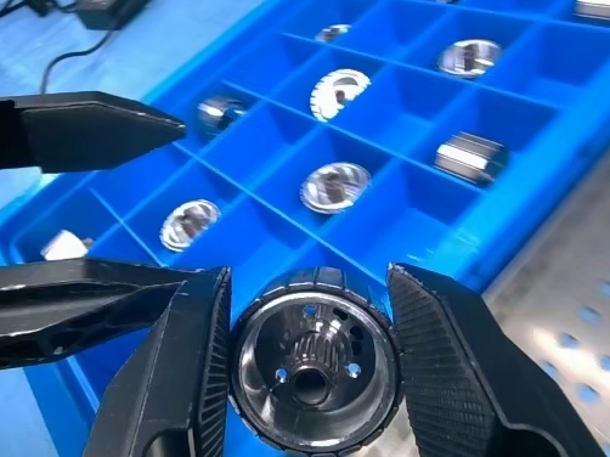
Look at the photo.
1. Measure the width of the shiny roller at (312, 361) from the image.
4 centimeters
